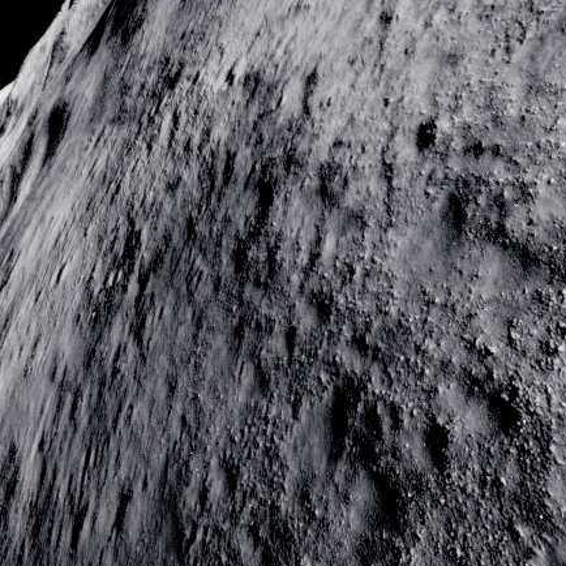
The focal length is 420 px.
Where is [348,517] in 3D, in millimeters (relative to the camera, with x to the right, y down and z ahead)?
(1057, 3755, 6267)

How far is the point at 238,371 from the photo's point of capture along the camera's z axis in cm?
1004

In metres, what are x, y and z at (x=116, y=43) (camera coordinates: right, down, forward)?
(-20.94, -30.12, 58.47)

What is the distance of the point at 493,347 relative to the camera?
573 centimetres

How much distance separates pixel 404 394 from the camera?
6.44 m

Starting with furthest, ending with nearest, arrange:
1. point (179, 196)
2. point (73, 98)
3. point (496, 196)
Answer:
1. point (73, 98)
2. point (179, 196)
3. point (496, 196)

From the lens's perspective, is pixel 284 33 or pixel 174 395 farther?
pixel 284 33

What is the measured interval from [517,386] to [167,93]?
28.0 m

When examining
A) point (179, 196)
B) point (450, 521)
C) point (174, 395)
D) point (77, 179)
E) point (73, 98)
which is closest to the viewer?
point (450, 521)

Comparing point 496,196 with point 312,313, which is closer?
point 496,196

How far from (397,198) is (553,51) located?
142 inches

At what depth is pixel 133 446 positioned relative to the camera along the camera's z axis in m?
12.3

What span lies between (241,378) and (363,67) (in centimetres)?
914

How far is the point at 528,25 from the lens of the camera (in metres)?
8.29

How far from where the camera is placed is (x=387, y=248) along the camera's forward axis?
26.7 feet

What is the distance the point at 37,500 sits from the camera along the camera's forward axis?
16443 millimetres

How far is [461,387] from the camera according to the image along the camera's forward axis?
581 centimetres

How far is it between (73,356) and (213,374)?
11.2 m

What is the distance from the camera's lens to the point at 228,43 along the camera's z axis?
2331cm

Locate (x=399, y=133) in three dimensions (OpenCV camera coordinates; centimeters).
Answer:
(263, -326, 948)

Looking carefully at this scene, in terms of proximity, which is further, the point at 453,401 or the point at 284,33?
the point at 284,33

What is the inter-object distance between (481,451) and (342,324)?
3555 mm

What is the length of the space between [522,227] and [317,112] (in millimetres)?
8048
